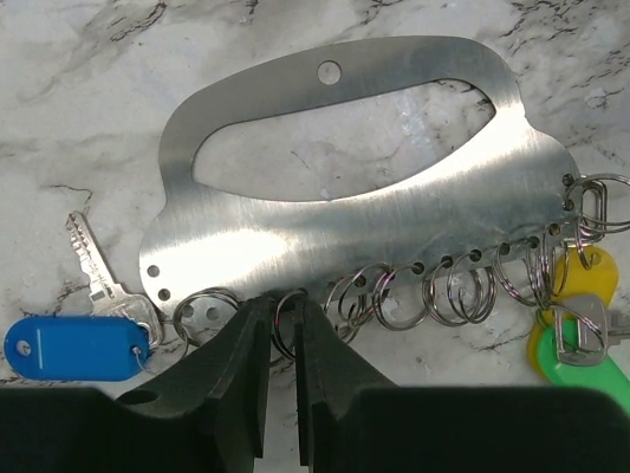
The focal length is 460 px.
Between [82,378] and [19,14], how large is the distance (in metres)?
0.123

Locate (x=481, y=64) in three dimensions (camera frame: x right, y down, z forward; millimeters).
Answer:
(56, -58, 159)

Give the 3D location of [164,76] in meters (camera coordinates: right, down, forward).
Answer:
(-0.050, -0.053, 0.154)

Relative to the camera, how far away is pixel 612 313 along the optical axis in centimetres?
16.5

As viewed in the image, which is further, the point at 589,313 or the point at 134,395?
the point at 589,313

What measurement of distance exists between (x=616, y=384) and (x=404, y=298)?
0.256ft

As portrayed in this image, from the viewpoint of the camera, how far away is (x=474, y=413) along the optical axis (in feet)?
0.110

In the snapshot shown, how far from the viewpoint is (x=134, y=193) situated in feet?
0.509

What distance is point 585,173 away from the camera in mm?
163

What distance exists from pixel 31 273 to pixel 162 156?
60 mm

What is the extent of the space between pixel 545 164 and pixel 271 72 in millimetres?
99

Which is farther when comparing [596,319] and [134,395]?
[596,319]

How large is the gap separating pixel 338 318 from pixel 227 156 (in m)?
0.067

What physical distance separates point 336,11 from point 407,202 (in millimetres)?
68

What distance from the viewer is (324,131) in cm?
15.8

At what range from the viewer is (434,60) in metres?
0.158

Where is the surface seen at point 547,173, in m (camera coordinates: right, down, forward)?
(0.080, -0.022, 0.161)

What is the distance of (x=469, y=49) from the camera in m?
0.159

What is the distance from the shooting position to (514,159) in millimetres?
161

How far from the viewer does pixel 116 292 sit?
15.6 centimetres

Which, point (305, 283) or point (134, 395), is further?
point (305, 283)
